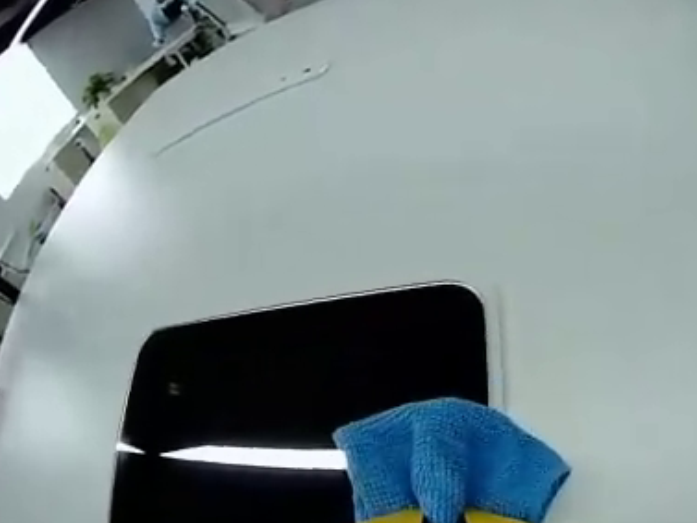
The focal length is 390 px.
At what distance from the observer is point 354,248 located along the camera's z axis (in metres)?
0.216

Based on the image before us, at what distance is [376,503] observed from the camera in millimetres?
102

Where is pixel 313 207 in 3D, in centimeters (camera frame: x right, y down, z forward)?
(-2.4, -3.6, 25.6)

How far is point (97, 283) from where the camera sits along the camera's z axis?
357 millimetres

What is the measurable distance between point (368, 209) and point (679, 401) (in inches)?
7.53

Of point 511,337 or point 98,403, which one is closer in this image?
point 511,337

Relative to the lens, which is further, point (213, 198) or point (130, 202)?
point (130, 202)

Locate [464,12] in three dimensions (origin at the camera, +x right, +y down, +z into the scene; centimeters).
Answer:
(13.4, -35.3, 43.9)

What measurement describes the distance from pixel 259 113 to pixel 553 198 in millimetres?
339

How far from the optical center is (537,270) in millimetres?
164

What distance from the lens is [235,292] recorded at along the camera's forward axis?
236 mm

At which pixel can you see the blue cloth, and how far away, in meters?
[448,464], 0.099 meters

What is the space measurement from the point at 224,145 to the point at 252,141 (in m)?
0.049

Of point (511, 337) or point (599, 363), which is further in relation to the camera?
point (511, 337)

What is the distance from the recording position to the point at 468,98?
276 millimetres

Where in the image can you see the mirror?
(300, 425)

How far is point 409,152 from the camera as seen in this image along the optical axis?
0.255m

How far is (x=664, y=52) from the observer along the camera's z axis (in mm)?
258

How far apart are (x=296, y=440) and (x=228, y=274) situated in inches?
5.14
